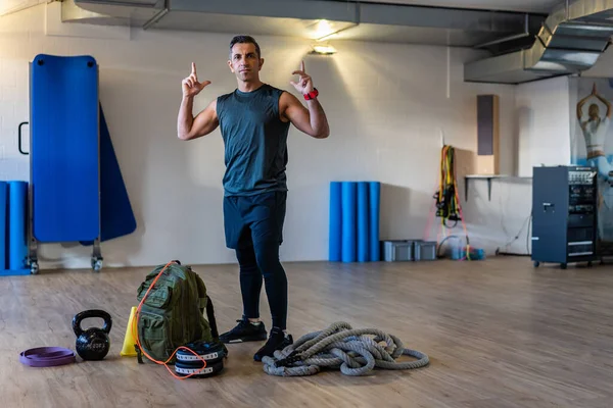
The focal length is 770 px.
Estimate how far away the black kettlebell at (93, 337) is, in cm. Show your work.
Endpoints: (92, 309), (92, 360)
Actual span ≈ 26.2 cm
Apparent span = 360 − 309 = 51 px
Depth = focal length × actual span ÷ apparent span = 770 × 26.2 ÷ 51 = 395.6 cm
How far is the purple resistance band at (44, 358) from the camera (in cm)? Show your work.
Endpoints: (19, 356), (75, 357)
Actual span ≈ 28.1 cm
Apparent span = √((75 − 19)² + (357 − 356)²) = 56 px
Depth = focal length × actual span ÷ apparent span = 770 × 28.1 ÷ 56 = 386.4 cm
